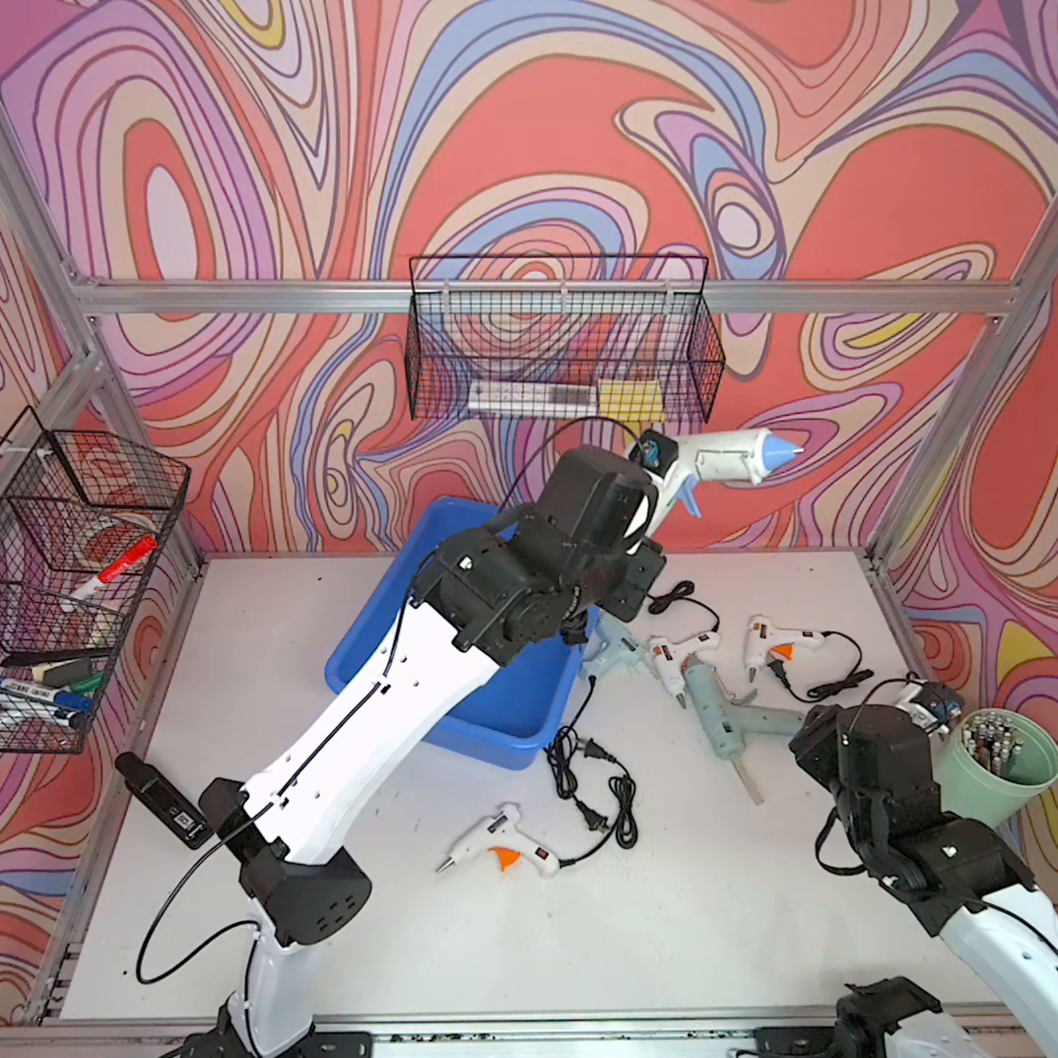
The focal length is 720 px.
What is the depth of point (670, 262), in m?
0.91
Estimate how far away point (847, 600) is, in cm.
117.7
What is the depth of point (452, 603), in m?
0.47
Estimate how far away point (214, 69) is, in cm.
75.6
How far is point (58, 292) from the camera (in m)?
0.88
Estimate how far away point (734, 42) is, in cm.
74.7
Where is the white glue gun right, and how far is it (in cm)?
(816, 659), 109.0 cm
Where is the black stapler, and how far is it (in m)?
(143, 777), 0.937 m
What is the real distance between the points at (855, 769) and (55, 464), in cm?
90.0
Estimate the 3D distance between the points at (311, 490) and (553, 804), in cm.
63.0
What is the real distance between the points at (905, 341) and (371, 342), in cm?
73.1
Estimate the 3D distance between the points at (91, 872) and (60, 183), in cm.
83.0
